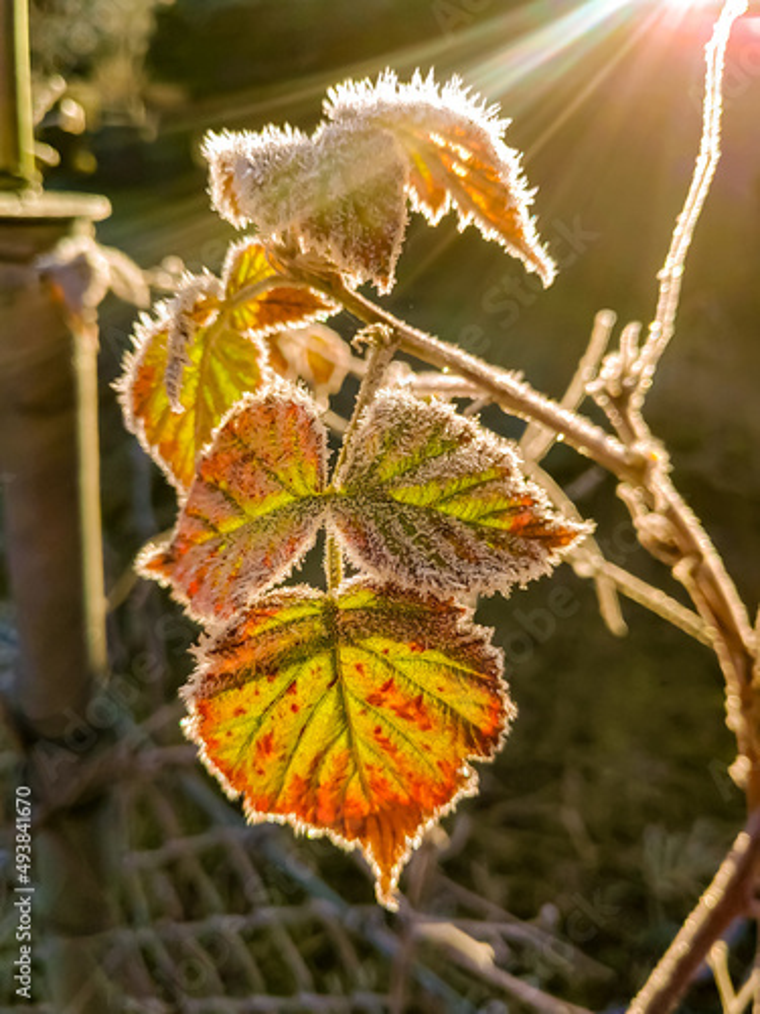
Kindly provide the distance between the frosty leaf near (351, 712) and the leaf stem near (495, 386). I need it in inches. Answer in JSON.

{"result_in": 2.4}

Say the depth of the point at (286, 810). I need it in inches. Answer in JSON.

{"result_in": 9.5}

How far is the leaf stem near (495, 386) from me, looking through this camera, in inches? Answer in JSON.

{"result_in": 9.3}

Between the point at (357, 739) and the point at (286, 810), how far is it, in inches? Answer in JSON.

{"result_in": 0.7}

